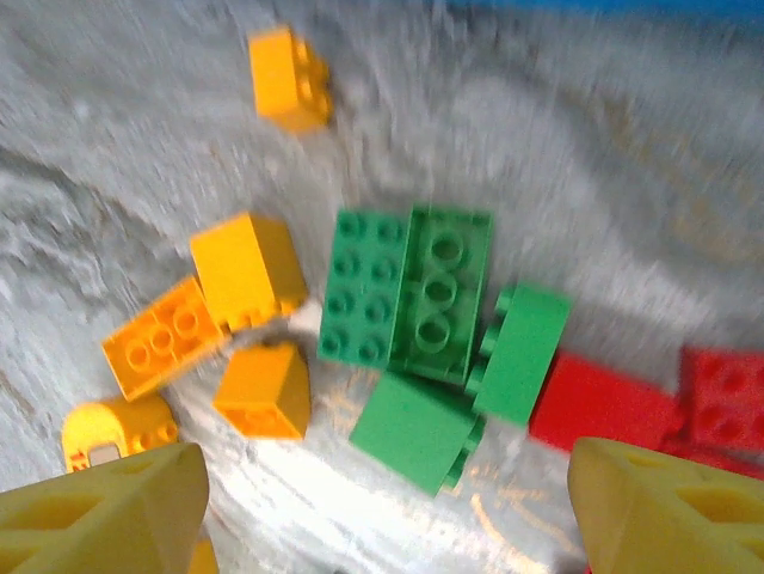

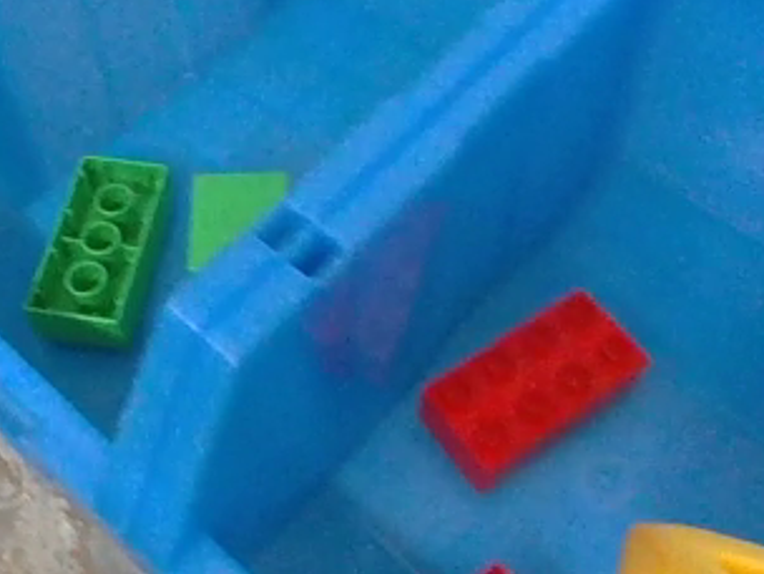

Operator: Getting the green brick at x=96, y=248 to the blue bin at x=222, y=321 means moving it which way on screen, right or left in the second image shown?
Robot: Right
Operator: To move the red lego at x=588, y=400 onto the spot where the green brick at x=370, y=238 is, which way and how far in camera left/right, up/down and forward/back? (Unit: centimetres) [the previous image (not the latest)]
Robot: Left by 7.3 cm, up by 5.7 cm, forward by 3.4 cm
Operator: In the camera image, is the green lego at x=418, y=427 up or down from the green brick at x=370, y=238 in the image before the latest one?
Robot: Down
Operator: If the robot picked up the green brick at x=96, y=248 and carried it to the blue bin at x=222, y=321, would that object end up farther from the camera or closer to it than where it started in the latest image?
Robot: Closer
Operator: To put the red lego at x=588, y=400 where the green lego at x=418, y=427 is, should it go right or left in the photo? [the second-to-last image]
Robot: Left
